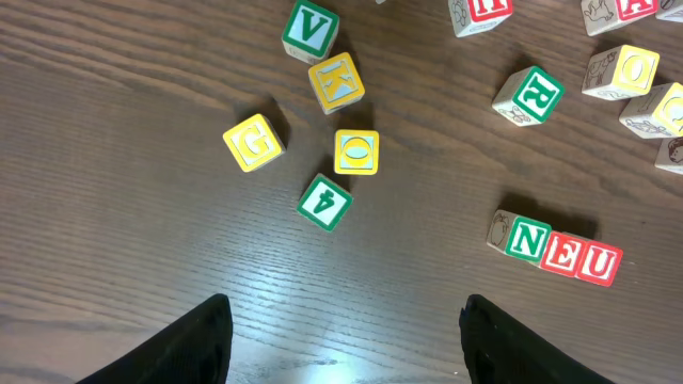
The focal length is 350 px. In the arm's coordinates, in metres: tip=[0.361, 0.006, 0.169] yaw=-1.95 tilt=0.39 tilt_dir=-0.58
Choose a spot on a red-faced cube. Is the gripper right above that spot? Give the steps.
Red-faced cube: at (599, 266)
Going straight down, the gripper lands at: (325, 224)
Offset right in the image ≈ 0.206 m
Offset up in the image ≈ -0.032 m
Image right, in the arm's axes = (cos(yaw), sin(yaw)) = (cos(-1.95), sin(-1.95)) = (-0.370, -0.929)
Image up, in the arm's axes = (-sin(yaw), cos(yaw)) = (0.929, -0.370)
Move = offset right * image right + offset up * image up = 0.206 * (-0.370, -0.929) + (-0.032) * (0.929, -0.370) = (-0.106, -0.180) m
Target = tip + move = (0.361, 0.006) + (-0.106, -0.180) = (0.255, -0.174) m
Distance to move = sqrt((-0.106)^2 + (-0.180)^2) = 0.209 m
Lined up (within 0.02 m)? 0.209 >= 0.02, so no
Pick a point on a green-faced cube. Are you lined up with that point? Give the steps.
Green-faced cube: at (312, 30)
Going straight down, the gripper lands at: (325, 224)
Offset right in the image ≈ -0.010 m
Offset up in the image ≈ 0.130 m
Image right, in the arm's axes = (cos(yaw), sin(yaw)) = (cos(-1.95), sin(-1.95)) = (-0.370, -0.929)
Image up, in the arm's axes = (-sin(yaw), cos(yaw)) = (0.929, -0.370)
Move = offset right * image right + offset up * image up = -0.010 * (-0.370, -0.929) + 0.130 * (0.929, -0.370) = (0.124, -0.039) m
Target = tip + move = (0.361, 0.006) + (0.124, -0.039) = (0.485, -0.033) m
Distance to move = sqrt(0.124^2 + (-0.039)^2) = 0.130 m
Lined up (within 0.02 m)? 0.130 >= 0.02, so no
